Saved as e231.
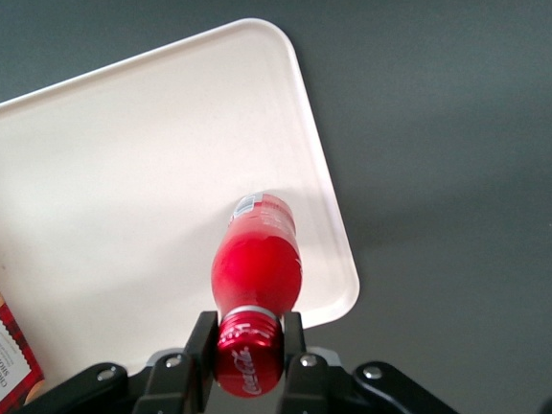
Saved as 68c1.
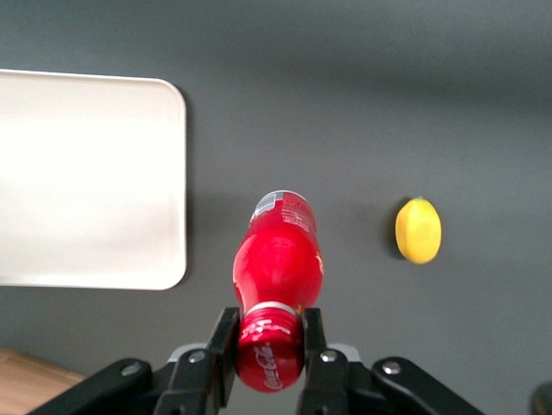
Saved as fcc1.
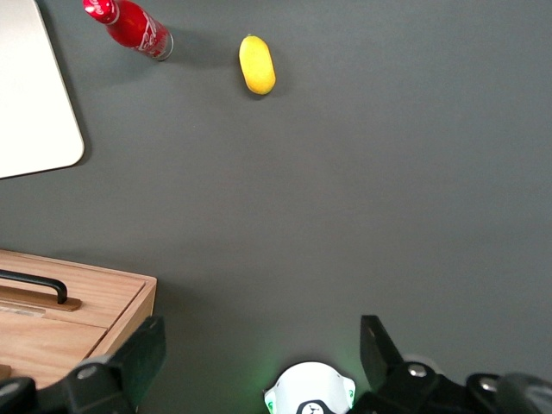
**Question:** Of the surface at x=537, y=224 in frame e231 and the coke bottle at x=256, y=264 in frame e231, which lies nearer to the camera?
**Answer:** Between the surface at x=537, y=224 in frame e231 and the coke bottle at x=256, y=264 in frame e231, the one that comes first in depth is the coke bottle at x=256, y=264 in frame e231.

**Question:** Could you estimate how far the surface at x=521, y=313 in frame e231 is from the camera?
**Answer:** From the lens, the surface at x=521, y=313 in frame e231 is about 13.7 inches away.

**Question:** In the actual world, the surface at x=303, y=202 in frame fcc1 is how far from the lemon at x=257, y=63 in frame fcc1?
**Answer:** distance from the surface at x=303, y=202 in frame fcc1 to the lemon at x=257, y=63 in frame fcc1 is roughly 9.3 inches

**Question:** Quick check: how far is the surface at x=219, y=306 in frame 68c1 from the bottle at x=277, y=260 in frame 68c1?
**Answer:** The segment joining the surface at x=219, y=306 in frame 68c1 and the bottle at x=277, y=260 in frame 68c1 has a length of 14.3 inches.

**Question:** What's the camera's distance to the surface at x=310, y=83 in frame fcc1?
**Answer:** Measured from the camera, the surface at x=310, y=83 in frame fcc1 is 21.1 inches away.

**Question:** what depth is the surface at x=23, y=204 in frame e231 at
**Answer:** The depth of the surface at x=23, y=204 in frame e231 is 12.5 inches.

